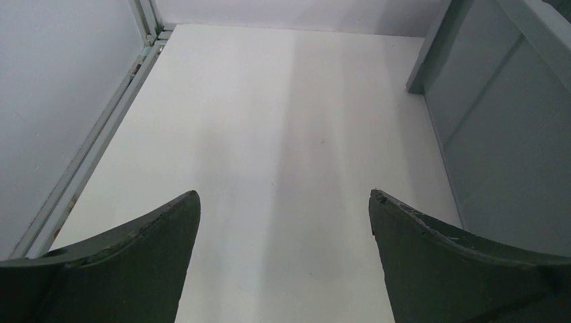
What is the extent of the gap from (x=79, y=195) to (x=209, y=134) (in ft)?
0.50

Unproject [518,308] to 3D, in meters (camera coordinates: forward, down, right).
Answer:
(0.058, 0.030, 0.047)

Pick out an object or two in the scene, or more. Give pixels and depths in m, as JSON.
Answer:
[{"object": "metal frame rail", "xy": [94, 144], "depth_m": 0.356}]

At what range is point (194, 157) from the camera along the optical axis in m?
0.31

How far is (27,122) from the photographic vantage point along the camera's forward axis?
28.8 centimetres

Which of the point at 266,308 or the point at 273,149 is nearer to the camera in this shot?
the point at 266,308

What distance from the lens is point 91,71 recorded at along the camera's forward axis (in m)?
0.37

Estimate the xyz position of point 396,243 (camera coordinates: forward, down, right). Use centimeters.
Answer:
(11.3, 3.2, 4.3)

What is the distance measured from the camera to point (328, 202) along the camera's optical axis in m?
0.29

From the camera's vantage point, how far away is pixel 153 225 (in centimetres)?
9.7

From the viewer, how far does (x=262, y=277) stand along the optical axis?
241mm

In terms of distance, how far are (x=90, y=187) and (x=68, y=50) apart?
6.80 inches

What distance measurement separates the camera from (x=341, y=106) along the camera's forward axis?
37.2 cm

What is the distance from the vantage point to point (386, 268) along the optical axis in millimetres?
126

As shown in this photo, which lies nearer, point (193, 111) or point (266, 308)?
point (266, 308)

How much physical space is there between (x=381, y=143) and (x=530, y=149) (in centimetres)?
15.2

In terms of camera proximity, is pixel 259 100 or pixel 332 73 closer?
pixel 259 100

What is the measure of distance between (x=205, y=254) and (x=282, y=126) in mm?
169
